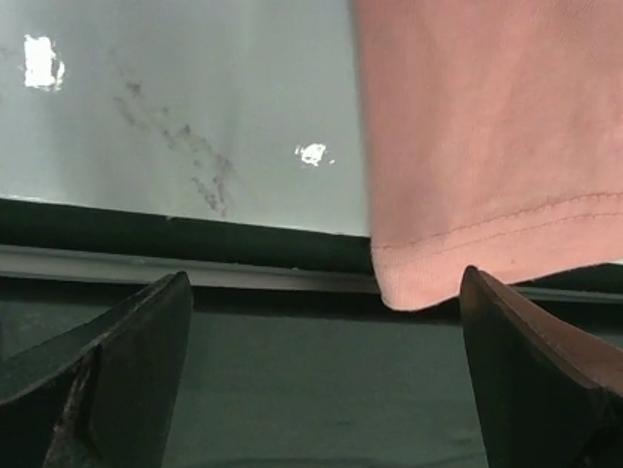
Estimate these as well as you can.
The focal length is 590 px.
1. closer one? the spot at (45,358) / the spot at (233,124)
It looks like the spot at (45,358) is nearer.
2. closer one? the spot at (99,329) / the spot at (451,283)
It looks like the spot at (99,329) is nearer.
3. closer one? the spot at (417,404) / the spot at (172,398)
It looks like the spot at (172,398) is nearer.
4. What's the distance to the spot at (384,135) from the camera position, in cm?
Close to 14.1 centimeters.
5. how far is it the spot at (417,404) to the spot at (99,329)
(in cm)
Close to 13.4 centimeters.
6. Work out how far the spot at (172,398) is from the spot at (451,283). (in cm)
Somewhere around 8.4 centimeters.
